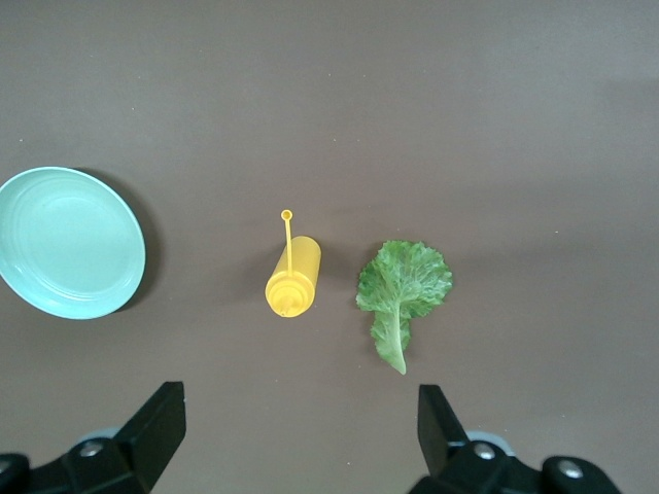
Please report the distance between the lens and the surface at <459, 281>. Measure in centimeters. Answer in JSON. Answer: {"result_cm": 52.3}
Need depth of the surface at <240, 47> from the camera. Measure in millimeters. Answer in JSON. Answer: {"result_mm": 452}
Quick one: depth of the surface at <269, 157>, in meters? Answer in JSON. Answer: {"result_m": 0.485}
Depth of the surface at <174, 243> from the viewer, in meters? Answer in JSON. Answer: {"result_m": 0.518}
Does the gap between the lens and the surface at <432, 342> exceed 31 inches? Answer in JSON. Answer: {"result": false}
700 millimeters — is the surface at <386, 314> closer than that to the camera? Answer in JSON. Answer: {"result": true}
